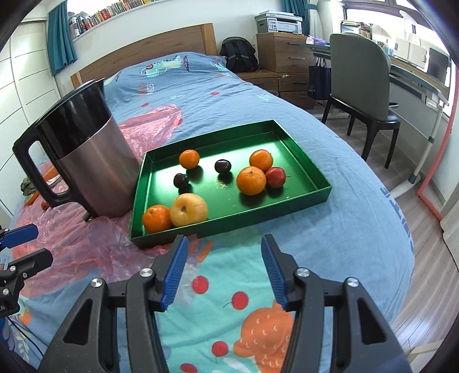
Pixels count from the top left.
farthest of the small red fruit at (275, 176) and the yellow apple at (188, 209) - the small red fruit
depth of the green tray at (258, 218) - 9 inches
